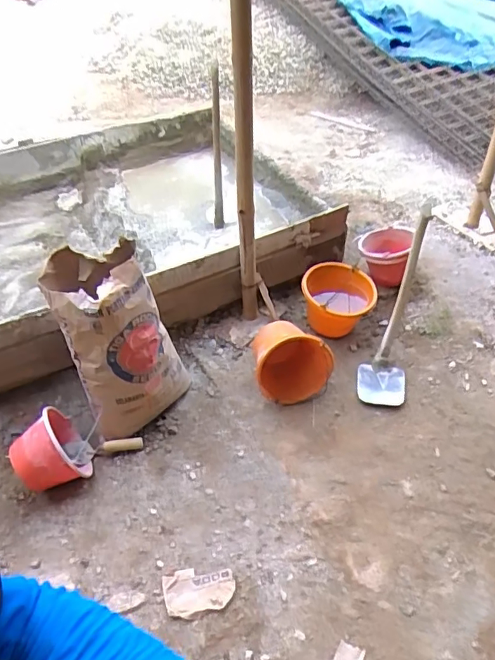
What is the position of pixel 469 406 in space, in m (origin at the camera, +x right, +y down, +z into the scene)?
(0.761, 0.262, 1.728)

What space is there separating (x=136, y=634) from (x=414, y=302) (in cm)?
191.0

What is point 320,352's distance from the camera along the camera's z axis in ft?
5.45

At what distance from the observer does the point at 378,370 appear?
1.83 m

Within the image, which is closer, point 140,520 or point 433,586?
point 433,586

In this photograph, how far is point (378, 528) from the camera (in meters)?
1.44

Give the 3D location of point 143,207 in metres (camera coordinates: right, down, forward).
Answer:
(-0.576, -0.674, 2.787)

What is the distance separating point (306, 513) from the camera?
1.46 meters

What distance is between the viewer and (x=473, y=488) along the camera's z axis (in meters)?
1.53

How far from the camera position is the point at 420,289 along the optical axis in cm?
209.4

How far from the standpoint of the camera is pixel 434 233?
2.42 metres

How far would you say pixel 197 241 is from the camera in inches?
93.20

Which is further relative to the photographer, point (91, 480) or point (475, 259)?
point (475, 259)

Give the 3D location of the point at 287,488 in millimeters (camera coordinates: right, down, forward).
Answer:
(121, 474, 1513)

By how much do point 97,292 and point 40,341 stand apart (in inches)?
17.36

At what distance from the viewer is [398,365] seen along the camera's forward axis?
1.86m

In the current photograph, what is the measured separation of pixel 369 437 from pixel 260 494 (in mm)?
408

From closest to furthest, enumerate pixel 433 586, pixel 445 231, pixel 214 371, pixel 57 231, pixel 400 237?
pixel 433 586, pixel 214 371, pixel 400 237, pixel 445 231, pixel 57 231

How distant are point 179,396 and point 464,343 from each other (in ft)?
3.53

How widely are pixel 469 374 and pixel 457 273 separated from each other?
568mm

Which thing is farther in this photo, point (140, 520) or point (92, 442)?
point (92, 442)

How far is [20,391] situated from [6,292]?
0.64 meters

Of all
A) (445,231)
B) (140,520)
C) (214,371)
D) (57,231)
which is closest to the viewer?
(140,520)
